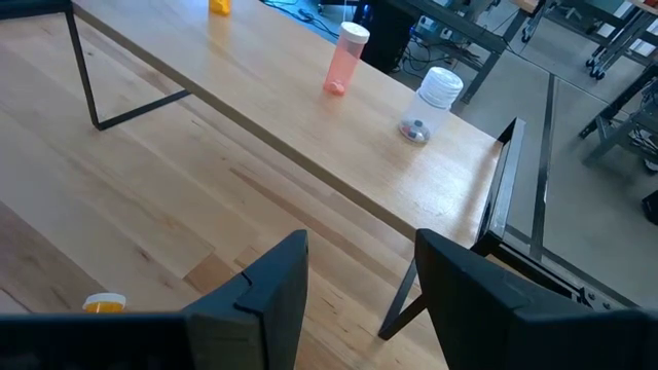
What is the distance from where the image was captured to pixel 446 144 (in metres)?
0.329

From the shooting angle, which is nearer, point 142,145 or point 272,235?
point 272,235

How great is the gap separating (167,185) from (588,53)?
537.6 cm

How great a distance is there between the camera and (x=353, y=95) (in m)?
0.336

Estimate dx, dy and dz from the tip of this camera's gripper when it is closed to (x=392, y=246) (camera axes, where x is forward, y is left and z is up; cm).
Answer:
(30.5, -5.9, -5.6)

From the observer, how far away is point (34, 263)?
0.276 metres

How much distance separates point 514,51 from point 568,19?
30.55 inches

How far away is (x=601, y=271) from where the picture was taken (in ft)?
6.439

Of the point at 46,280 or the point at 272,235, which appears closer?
the point at 46,280

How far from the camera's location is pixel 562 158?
2.845 meters

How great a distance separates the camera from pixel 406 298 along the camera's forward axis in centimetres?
36.9

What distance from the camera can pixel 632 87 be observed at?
291.1 cm

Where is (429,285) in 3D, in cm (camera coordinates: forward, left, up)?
(9.4, -2.6, -2.8)

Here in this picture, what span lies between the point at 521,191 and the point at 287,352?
2.542 m

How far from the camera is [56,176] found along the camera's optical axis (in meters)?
0.335

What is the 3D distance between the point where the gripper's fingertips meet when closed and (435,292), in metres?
0.027

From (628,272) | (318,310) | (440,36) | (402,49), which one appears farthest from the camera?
(440,36)

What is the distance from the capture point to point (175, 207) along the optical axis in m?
0.355

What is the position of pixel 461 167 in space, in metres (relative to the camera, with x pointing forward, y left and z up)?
(0.309, -0.116, 0.018)

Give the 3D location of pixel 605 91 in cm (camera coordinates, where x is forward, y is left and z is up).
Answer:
(388.5, -316.4, 111.1)

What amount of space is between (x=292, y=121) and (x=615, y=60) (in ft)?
16.028

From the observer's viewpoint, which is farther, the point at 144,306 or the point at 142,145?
the point at 142,145

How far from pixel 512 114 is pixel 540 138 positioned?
1.093 feet

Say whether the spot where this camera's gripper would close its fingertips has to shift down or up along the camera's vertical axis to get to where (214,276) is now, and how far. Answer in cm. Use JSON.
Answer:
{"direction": "down", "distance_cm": 6.8}

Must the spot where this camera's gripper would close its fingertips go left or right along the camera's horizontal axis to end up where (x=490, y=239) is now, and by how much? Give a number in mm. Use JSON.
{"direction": "right", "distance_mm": 89}

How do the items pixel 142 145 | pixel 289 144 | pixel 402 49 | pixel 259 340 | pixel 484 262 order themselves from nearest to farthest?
1. pixel 259 340
2. pixel 484 262
3. pixel 289 144
4. pixel 142 145
5. pixel 402 49

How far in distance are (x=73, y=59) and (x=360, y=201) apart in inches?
18.98
